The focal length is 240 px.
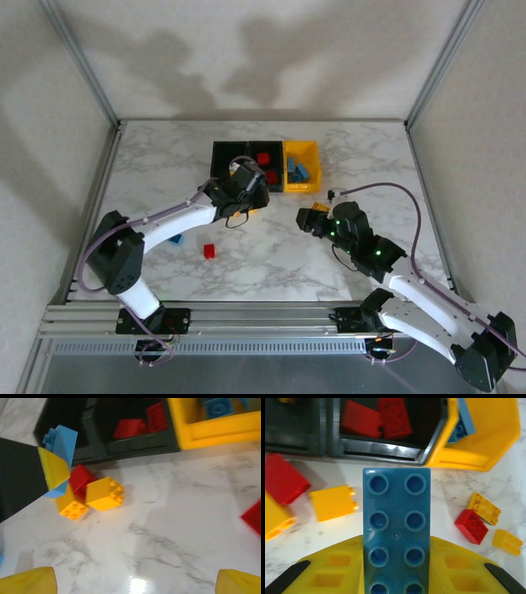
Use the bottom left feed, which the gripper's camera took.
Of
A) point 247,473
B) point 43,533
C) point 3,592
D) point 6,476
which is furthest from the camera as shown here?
point 43,533

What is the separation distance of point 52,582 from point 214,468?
24.3cm

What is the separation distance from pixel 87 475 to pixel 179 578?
0.19 meters

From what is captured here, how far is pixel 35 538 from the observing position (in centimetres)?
41.2

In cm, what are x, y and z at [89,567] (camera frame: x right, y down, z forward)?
(-5.5, 9.5, 32.9)

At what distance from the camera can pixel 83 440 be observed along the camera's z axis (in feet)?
1.46

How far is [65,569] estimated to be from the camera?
35.0cm

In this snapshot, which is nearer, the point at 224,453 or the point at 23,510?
the point at 224,453

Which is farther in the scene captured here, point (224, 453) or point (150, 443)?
point (150, 443)

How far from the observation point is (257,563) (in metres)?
0.23

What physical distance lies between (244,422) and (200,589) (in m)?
0.17

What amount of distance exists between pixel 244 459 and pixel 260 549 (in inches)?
4.02

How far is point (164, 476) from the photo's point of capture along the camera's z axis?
32.2 cm

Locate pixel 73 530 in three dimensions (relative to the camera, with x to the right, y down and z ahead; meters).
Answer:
(-0.087, 0.052, 0.373)

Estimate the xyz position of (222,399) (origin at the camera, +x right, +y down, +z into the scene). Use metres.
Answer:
(0.112, -0.116, 0.286)

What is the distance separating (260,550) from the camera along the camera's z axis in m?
0.23

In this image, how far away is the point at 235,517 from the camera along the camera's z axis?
25.3 centimetres

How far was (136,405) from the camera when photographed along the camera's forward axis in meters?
0.40

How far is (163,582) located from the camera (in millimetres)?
268

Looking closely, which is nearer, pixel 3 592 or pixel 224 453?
pixel 3 592

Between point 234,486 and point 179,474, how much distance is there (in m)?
0.07

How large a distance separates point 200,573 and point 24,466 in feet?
0.63

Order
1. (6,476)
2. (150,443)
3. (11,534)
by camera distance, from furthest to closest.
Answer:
(11,534)
(150,443)
(6,476)
